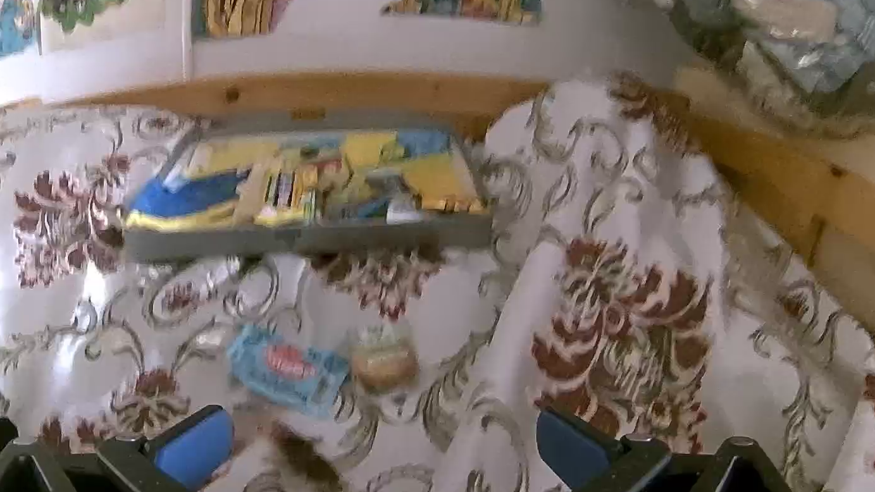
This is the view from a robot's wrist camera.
the blue snack packet at pixel (302, 380) size along longest axis: 9.1 centimetres
sensor-to-blue snack packet at pixel (302, 380) distance: 34.6 centimetres
